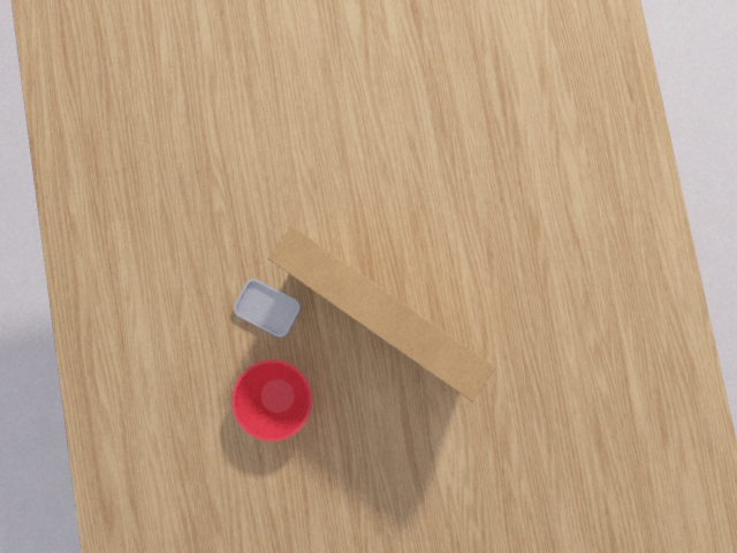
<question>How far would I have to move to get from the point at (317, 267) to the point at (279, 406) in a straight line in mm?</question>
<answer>221 mm</answer>
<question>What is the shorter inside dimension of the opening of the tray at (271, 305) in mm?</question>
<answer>44 mm</answer>
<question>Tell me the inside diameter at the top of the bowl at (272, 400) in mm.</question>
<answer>85 mm</answer>
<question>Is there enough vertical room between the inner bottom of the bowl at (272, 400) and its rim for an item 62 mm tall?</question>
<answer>no</answer>
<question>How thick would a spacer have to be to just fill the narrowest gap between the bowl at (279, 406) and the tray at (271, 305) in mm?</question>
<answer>36 mm</answer>
